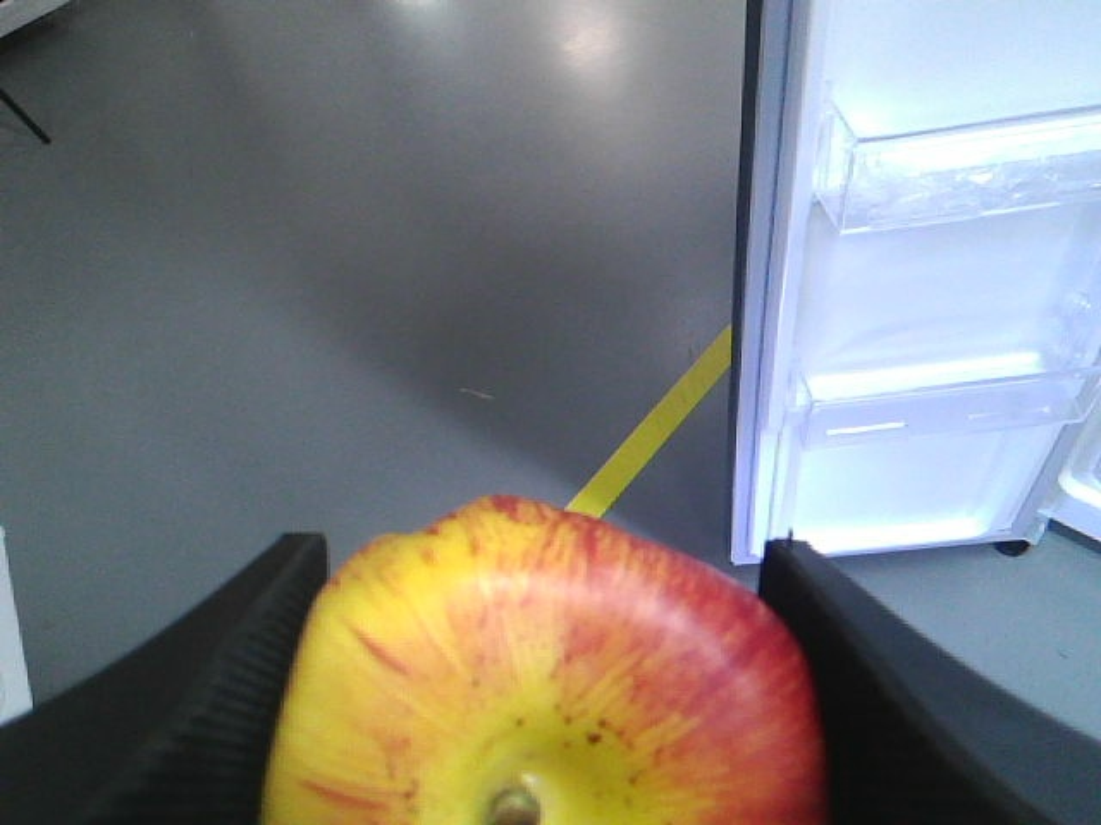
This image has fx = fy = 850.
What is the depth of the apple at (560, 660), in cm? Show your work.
Physical size ≈ 5.6 cm
Edges: (296, 660), (804, 660)
Apparent size = 804 - 296 = 508 px
Distance = focal length * physical size / apparent size = 850 * 5.6 / 508 = 9.4 cm
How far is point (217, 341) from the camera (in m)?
1.747
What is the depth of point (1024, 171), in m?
0.625
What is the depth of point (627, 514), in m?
1.307
